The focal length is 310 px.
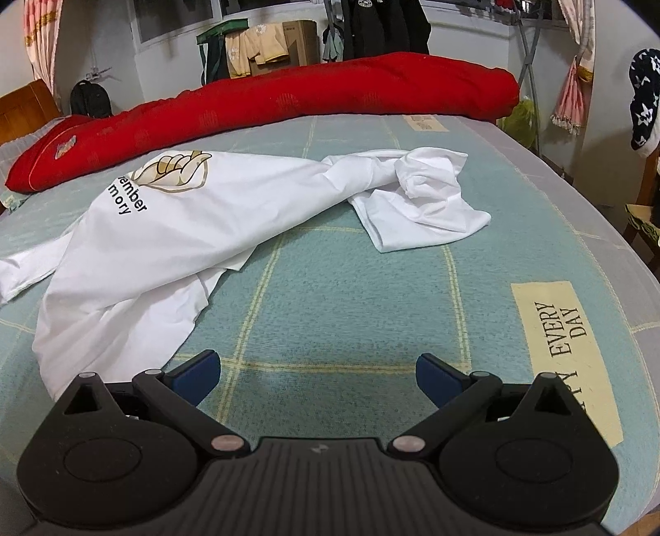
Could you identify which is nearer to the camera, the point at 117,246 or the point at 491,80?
the point at 117,246

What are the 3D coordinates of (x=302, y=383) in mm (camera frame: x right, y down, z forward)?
(-12, 61, 183)

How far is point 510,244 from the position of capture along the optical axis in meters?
0.258

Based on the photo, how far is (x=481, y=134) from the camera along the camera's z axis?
52.1cm

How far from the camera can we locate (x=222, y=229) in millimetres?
227

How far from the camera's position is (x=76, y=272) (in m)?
0.172

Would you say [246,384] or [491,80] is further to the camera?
[491,80]

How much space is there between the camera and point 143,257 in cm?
19.8

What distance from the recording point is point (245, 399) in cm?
17.6

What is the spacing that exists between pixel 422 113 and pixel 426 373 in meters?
0.692

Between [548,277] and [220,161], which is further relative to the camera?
[220,161]

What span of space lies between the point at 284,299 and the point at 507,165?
41.8 centimetres

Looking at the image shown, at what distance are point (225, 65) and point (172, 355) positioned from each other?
1.820 meters

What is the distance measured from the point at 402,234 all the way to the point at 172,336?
204mm

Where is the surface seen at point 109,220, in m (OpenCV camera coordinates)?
(-0.174, -0.052, 0.203)

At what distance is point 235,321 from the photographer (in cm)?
21.8

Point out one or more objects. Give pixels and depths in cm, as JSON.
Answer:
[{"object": "red quilt", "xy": [289, 99], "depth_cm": 59.6}, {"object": "crumpled white T-shirt", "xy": [198, 219], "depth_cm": 22.6}]

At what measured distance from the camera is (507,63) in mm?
1621
